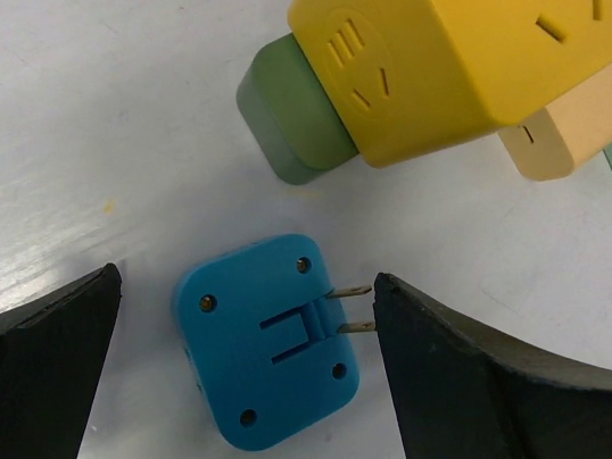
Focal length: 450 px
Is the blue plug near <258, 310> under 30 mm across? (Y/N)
N
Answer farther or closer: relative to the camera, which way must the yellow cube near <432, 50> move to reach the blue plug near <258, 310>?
Farther
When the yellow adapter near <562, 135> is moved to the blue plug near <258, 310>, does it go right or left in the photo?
Left
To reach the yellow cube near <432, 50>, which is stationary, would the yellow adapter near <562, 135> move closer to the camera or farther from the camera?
Closer
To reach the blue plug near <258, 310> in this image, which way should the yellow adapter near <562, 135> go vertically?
Down
